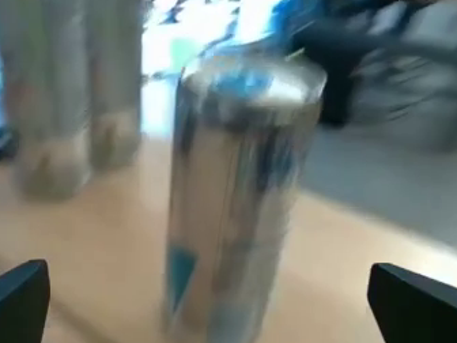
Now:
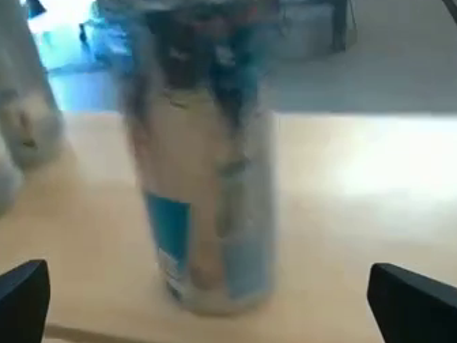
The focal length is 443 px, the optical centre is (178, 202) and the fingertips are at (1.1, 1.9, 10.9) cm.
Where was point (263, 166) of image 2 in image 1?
[268, 251]
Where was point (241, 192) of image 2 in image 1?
[242, 265]
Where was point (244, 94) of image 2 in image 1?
[267, 191]
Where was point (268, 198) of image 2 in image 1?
[268, 276]
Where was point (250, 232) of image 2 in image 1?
[242, 297]
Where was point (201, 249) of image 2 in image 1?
[196, 297]
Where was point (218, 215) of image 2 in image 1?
[216, 276]
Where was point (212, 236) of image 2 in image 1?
[208, 290]
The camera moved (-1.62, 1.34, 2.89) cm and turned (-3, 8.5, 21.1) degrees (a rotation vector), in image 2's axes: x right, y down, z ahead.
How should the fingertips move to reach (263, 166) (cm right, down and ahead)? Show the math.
In image 1: (268, 251)
Lens distortion: small
Corrected for the turn = (268, 251) rotated by (3, -8.5, -21.1) degrees = (209, 204)
Shift in x = 209 - 263 = -54 px
Pixels from centre = 209 - 178 = 31 px
Depth = (focal length * move right - pixels from centre * move ahead) / shift = (443 * (-1.62) - 31 * 2.89) / (-54) = (-717.66 - 89.59) / (-54) = -807.25 / (-54) = 14.9 cm
Right of the camera = (x - centre x) * depth / focal length = (263 - 178) * 14.9 / 443 = 2.9 cm
Down from the camera = (y - centre y) * depth / focal length = (166 - 202) * 14.9 / 443 = -1.2 cm
Offset = (right, down, depth) - fingertips = (2.9, -1.2, 14.9) - (1.1, 1.9, 10.9) = (1.8, -3.1, 4.0) cm
Between the fingers? no
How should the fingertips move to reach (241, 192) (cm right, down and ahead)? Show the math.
In image 1: (242, 265)
Lens distortion: small
Corrected for the turn = (242, 265) rotated by (3, -8.5, -21.1) degrees = (191, 226)
Shift in x = 191 - 241 = -50 px
Pixels from centre = 191 - 178 = 13 px
Depth = (focal length * move right - pixels from centre * move ahead) / shift = (443 * (-1.62) - 13 * 2.89) / (-50) = (-717.66 - 37.57) / (-50) = -755.23 / (-50) = 15.1 cm
Right of the camera = (x - centre x) * depth / focal length = (241 - 178) * 15.1 / 443 = 2.1 cm
Down from the camera = (y - centre y) * depth / focal length = (192 - 202) * 15.1 / 443 = -0.3 cm
Offset = (right, down, depth) - fingertips = (2.1, -0.3, 15.1) - (1.1, 1.9, 10.9) = (1.0, -2.2, 4.2) cm
Between the fingers? no
